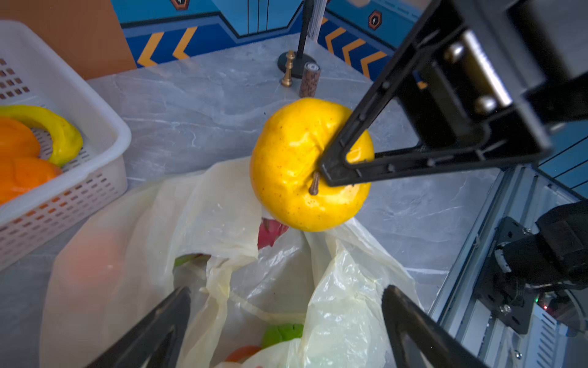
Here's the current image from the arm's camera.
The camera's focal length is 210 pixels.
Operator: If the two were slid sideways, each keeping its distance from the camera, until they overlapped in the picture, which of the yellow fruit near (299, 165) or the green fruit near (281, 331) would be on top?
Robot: the yellow fruit
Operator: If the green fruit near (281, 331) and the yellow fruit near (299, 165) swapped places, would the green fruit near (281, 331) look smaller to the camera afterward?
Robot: no
